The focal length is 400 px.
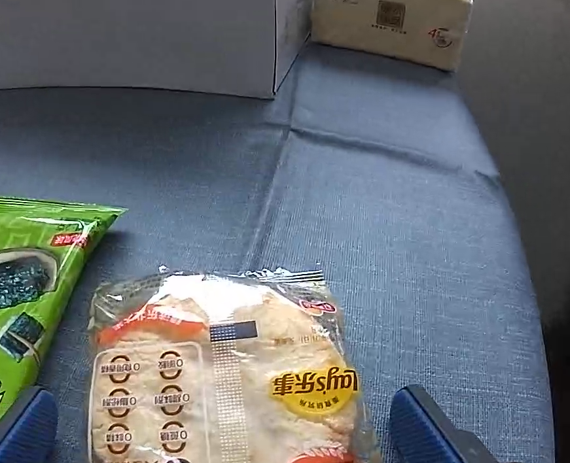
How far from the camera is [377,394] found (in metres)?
0.120

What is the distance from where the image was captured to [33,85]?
270 millimetres

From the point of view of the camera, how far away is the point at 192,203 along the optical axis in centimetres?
17.7

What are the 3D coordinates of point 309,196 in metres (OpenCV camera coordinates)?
(0.012, -0.016, 0.184)

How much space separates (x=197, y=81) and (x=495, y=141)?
1.403ft

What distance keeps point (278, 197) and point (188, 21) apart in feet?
0.433

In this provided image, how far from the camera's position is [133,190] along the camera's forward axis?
0.181 m

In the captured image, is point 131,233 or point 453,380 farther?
point 131,233

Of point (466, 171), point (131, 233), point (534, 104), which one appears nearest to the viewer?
point (131, 233)

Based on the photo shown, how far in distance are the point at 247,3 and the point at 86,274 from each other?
6.81 inches

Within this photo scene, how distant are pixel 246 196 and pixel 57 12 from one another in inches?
7.93

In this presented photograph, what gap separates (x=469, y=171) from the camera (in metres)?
0.215

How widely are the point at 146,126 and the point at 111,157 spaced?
0.034 meters

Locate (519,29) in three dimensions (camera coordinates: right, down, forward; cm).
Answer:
(29.3, -24.9, 38.4)

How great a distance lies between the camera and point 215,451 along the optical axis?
8.5 cm

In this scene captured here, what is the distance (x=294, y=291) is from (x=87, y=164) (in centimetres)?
13.8

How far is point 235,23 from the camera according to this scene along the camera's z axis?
217mm

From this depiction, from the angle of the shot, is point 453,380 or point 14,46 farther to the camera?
point 14,46

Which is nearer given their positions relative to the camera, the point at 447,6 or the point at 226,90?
the point at 226,90

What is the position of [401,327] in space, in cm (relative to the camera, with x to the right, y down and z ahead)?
(4.3, 3.3, 13.9)

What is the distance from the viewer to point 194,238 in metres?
0.162

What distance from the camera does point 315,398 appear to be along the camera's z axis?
0.099 metres

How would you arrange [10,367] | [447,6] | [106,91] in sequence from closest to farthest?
[10,367] → [106,91] → [447,6]
